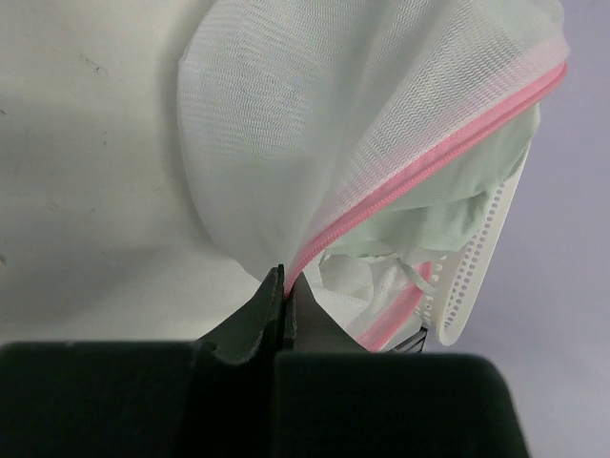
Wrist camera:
range to the spot at (567, 262) (metres): 0.634
the spot at (577, 192) camera distance (metres): 0.629
nearer the camera, the spot at (152, 239) or the spot at (416, 22): spot at (416, 22)
distance camera to the spot at (427, 149) (metres): 0.111
dist the spot at (525, 198) to the spot at (383, 130) (metres): 0.676
sensor-to-spot at (383, 130) distance (metres): 0.113
the spot at (525, 198) depth value (metres): 0.672
